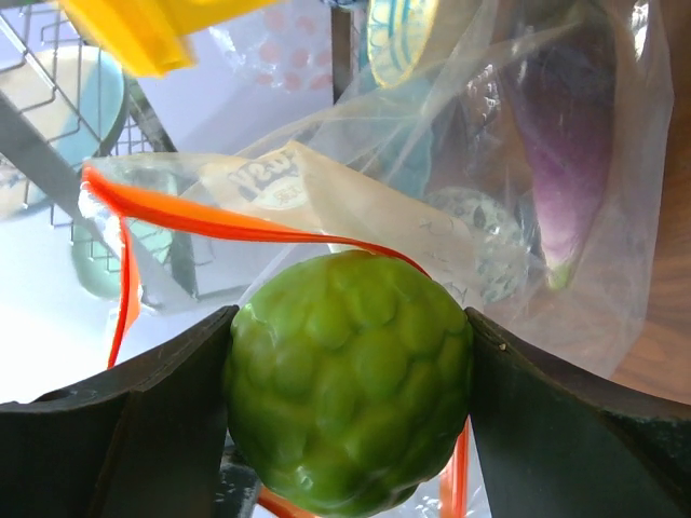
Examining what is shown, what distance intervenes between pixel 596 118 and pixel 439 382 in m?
0.219

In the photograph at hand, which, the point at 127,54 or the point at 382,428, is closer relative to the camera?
the point at 382,428

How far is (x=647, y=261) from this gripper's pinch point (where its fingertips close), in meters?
0.201

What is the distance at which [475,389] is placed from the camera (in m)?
0.121

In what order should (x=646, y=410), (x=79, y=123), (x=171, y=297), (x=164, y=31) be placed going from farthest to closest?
1. (x=171, y=297)
2. (x=79, y=123)
3. (x=164, y=31)
4. (x=646, y=410)

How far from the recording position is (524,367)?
0.091 m

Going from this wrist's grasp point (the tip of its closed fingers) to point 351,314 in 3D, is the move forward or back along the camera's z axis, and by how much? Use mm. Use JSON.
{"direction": "back", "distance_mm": 46}

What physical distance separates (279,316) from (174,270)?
0.403 metres

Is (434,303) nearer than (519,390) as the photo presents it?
No

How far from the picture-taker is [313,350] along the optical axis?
0.099m

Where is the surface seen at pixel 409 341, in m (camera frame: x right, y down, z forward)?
(0.013, 0.018, 0.102)

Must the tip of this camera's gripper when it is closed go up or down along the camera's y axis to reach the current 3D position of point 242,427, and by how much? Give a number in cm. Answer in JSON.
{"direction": "down", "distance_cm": 2.2}

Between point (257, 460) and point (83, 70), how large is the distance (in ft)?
1.452

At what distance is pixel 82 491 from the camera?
63 mm

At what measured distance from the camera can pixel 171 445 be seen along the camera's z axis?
0.088m

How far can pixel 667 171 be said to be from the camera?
0.221 m

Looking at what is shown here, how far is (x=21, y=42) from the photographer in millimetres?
264

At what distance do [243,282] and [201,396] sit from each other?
1.493ft

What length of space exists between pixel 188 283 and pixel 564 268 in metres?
0.404

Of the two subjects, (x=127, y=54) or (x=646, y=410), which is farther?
(x=127, y=54)

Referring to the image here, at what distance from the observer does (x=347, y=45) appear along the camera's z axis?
576mm

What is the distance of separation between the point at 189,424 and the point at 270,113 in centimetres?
59.8

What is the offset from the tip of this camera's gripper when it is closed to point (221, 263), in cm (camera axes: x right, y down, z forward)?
(-16.6, -2.0, 38.7)

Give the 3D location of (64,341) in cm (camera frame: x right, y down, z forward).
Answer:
(-41.4, 10.8, 60.0)

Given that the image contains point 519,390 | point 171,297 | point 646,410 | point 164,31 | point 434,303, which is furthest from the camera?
point 171,297

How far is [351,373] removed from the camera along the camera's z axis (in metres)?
0.097

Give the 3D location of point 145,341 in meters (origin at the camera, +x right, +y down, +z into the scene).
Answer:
(-0.323, 0.117, 0.652)
